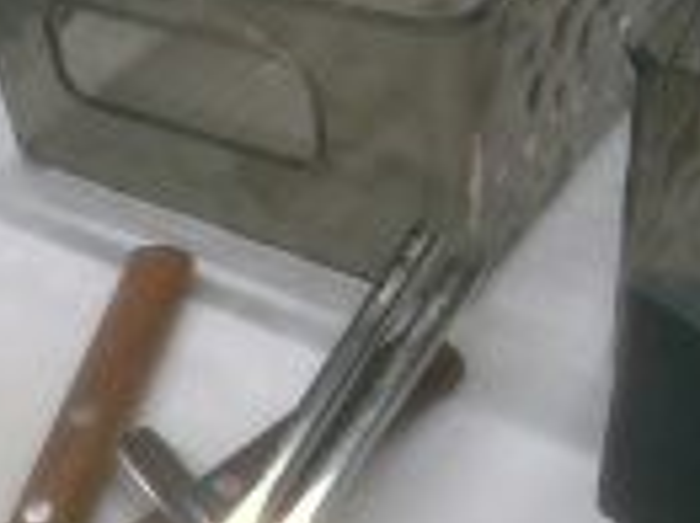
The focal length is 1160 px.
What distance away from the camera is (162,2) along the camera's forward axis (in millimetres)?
265

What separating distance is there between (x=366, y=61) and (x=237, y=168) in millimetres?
57

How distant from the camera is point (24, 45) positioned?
0.306 m

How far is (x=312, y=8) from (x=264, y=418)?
90 mm

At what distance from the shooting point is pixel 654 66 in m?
0.215

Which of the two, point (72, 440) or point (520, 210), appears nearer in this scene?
point (72, 440)

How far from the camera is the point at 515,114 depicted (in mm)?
269

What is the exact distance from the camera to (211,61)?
11.59 inches

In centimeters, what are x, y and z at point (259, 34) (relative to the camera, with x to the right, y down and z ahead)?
(-2.1, -5.0, 25.6)

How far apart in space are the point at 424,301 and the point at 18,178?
0.471ft

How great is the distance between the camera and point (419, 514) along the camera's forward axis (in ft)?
0.779

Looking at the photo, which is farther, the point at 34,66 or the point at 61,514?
the point at 34,66

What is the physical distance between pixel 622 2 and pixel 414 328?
0.114 metres

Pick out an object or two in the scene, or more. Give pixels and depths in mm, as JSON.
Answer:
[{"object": "wooden-handled knife", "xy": [77, 434], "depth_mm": 242}]

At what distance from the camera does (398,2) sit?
398 mm

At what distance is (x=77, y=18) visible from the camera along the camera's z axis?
0.985 ft

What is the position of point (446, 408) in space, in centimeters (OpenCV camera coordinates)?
(1.9, 3.2, 25.9)

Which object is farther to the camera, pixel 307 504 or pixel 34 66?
pixel 34 66
